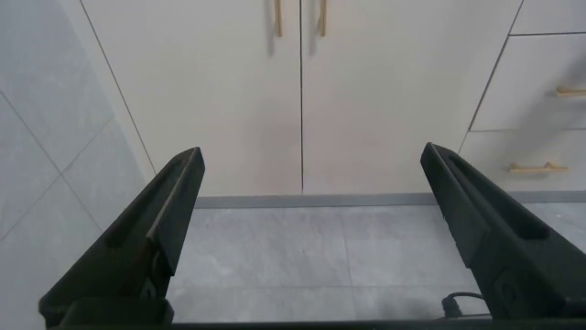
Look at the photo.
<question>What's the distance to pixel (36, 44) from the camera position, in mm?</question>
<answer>500 millimetres.</answer>
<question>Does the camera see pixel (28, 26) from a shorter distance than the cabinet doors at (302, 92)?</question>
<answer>Yes.</answer>
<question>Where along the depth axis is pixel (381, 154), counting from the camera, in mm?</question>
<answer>808 millimetres.</answer>
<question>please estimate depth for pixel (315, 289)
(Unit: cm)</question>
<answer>81.5 centimetres.</answer>
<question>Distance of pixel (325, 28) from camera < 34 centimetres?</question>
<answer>No.</answer>
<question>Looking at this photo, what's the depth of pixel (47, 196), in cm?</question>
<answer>51.9 centimetres.</answer>
